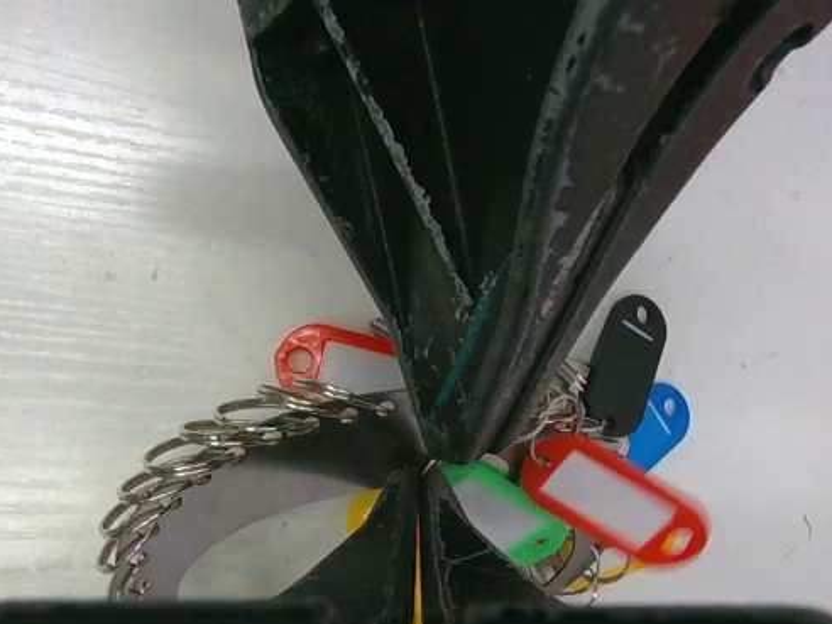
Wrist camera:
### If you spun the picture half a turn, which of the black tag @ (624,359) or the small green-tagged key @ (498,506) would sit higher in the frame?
the small green-tagged key

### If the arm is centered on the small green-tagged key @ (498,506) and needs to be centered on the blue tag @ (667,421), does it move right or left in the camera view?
right

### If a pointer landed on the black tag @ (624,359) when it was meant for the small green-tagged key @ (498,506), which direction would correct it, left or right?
left

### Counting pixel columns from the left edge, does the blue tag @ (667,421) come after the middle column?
yes

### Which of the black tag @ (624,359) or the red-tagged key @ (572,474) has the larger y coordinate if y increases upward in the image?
the black tag

